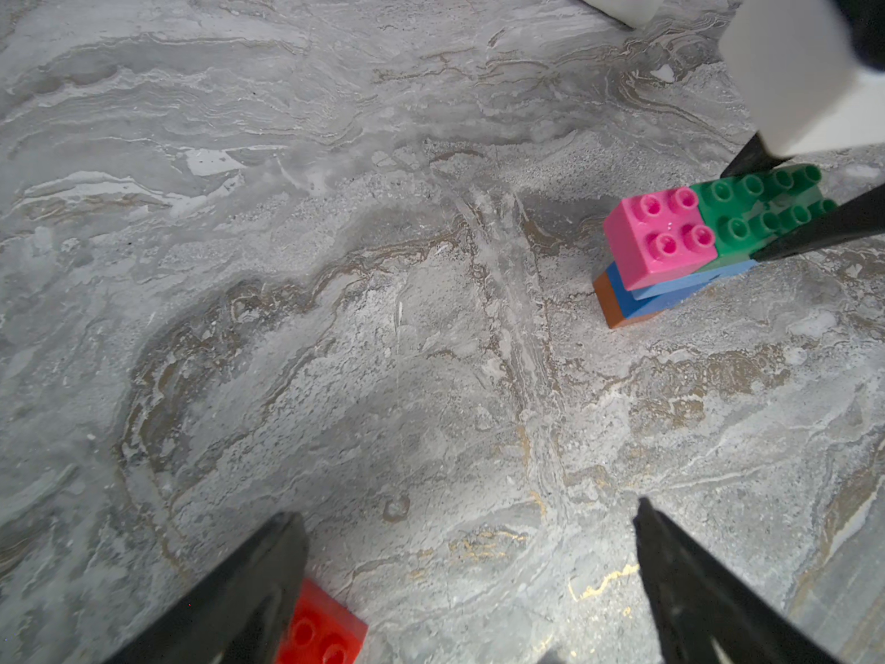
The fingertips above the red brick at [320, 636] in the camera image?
yes
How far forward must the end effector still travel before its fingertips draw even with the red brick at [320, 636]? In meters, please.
0.025
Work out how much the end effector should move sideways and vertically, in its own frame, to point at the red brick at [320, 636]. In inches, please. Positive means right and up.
[-2.6, -3.8]
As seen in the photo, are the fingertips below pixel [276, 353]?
yes
